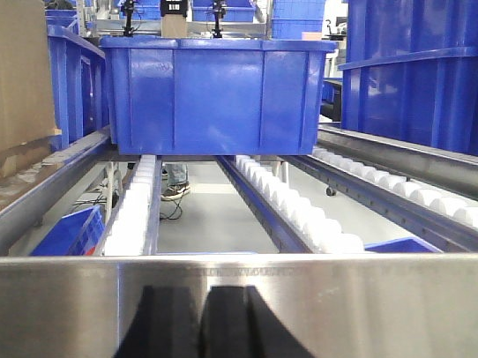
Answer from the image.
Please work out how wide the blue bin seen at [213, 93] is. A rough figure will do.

18 cm.

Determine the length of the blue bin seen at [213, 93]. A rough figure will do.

34 cm.

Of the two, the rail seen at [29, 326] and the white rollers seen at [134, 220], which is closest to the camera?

The rail.

